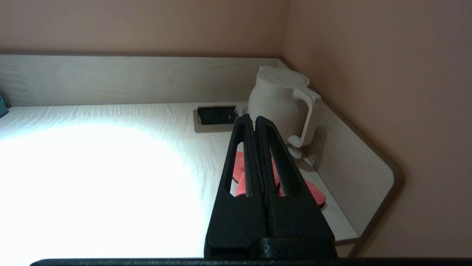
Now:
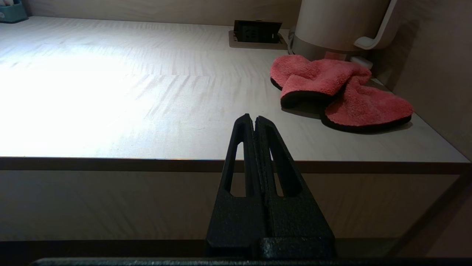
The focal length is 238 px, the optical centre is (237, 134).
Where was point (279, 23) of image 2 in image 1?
[234, 106]
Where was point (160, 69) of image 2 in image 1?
[140, 168]
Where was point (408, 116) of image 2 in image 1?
[323, 201]
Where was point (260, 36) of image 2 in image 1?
[219, 117]
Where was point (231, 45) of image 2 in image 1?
[195, 130]
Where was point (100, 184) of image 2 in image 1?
out of view
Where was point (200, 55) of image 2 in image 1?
[171, 146]
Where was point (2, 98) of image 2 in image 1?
[15, 222]
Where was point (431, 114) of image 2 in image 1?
[339, 197]
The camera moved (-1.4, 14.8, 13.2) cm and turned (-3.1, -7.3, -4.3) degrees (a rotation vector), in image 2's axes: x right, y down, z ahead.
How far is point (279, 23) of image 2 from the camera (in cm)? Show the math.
In image 1: (234, 106)
Lens distortion: small
Corrected for the turn = (234, 106) rotated by (3.1, 7.3, 4.3) degrees = (267, 94)
Shift in y = 94 − 23 = 71 px
Pixels from centre = 94 − 134 = -40 px
Depth = (focal length × move down − pixels from centre × move ahead) / shift = (238 × 14.8 − (-40) × 13.2) / 71 = (3522.4 − (-528)) / 71 = 4050.4 / 71 = 57.0 cm
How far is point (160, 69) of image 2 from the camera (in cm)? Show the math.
In image 1: (140, 168)
Lens distortion: small
Corrected for the turn = (140, 168) rotated by (3.1, 7.3, 4.3) degrees = (173, 148)
Shift in y = 148 − 69 = 79 px
Pixels from centre = 148 − 134 = 14 px
Depth = (focal length × move down − pixels from centre × move ahead) / shift = (238 × 14.8 − 14 × 13.2) / 79 = (3522.4 − 184.8) / 79 = 3337.6 / 79 = 42.2 cm
